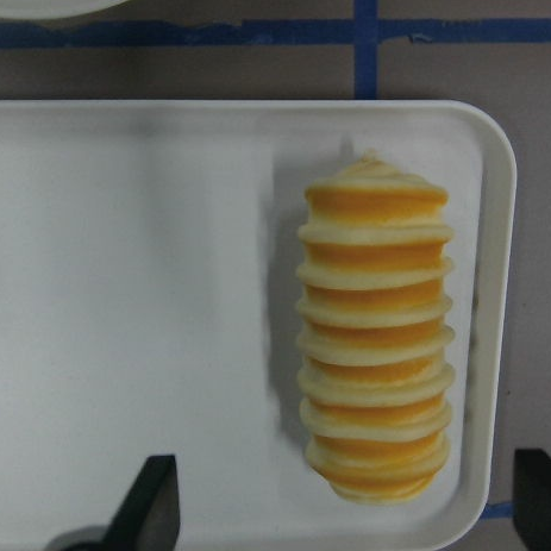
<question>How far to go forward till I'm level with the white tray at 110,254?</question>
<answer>The white tray at 110,254: 88 mm.</answer>
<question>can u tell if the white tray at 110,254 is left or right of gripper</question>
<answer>That's left.</answer>
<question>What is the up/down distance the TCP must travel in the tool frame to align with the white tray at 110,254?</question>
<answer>56 mm up relative to the gripper axis.</answer>
